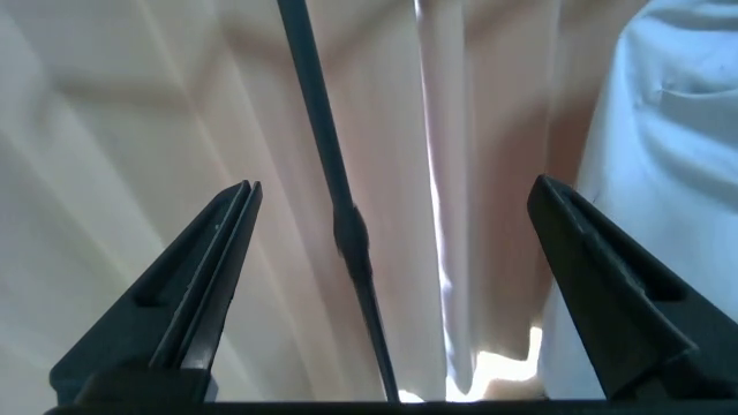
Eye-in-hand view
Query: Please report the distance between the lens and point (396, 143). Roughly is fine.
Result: About 49 centimetres
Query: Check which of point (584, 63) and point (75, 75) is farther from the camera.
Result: Point (584, 63)
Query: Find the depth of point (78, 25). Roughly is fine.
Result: About 33 centimetres
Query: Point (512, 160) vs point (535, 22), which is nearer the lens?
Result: Point (535, 22)
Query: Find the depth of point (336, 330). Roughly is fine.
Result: About 71 centimetres
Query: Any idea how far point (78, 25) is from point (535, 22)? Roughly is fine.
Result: About 48 centimetres
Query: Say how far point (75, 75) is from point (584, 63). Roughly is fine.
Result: About 61 centimetres
